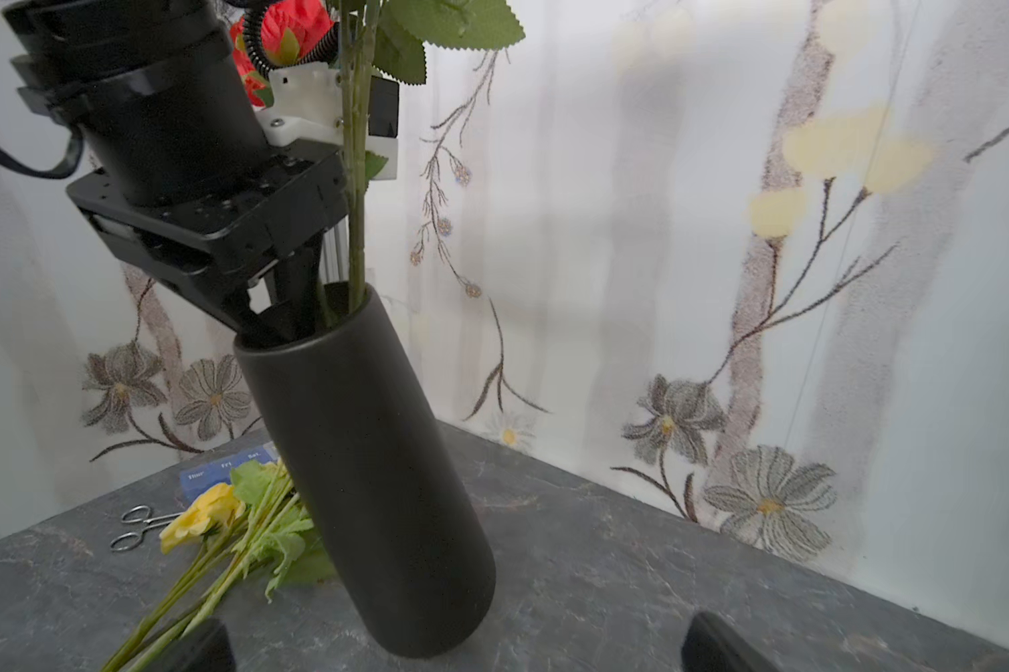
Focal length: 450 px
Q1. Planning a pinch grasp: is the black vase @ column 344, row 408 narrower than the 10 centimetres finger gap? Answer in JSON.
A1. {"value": true}

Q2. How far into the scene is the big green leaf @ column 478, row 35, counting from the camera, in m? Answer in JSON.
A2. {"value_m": 0.243}

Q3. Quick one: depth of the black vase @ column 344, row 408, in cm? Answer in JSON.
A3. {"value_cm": 21.3}

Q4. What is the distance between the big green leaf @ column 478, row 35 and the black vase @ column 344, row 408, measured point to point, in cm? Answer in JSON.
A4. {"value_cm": 19.9}

